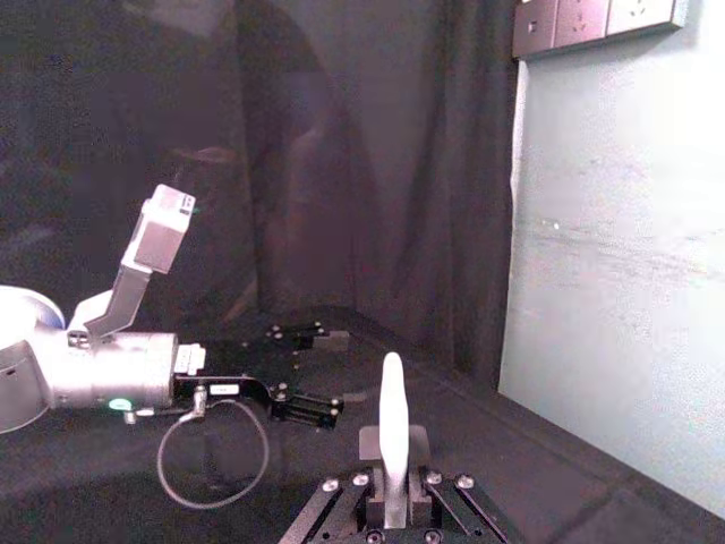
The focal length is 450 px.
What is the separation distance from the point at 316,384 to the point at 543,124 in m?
0.611

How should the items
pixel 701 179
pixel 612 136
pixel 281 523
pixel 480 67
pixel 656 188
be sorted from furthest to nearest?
pixel 480 67
pixel 612 136
pixel 656 188
pixel 701 179
pixel 281 523

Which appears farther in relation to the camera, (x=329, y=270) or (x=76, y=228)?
(x=329, y=270)

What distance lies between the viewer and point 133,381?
33.0 centimetres

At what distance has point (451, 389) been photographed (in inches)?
22.76

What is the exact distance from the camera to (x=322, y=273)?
0.873 meters

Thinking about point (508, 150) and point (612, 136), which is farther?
point (508, 150)

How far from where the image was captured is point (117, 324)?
312mm

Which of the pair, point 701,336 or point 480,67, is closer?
point 701,336

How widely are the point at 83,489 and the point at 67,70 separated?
567 millimetres

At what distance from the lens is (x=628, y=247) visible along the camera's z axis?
0.703 metres

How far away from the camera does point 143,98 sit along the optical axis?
0.675 meters

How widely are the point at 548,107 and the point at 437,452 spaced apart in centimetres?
64.0

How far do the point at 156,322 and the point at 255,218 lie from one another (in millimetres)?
250

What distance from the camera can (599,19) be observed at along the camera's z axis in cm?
66.4

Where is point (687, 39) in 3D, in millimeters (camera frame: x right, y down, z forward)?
(446, -322, 608)

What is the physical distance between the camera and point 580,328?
0.787 meters

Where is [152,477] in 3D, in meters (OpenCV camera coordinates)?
(-0.193, 0.188, 0.408)

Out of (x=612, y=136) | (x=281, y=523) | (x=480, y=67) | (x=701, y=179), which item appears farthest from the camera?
(x=480, y=67)

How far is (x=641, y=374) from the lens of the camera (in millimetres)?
707

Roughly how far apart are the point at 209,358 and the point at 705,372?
2.219 feet

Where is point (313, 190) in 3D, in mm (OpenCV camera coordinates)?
(-89, -150, 817)

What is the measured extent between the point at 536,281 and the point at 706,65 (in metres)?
0.414
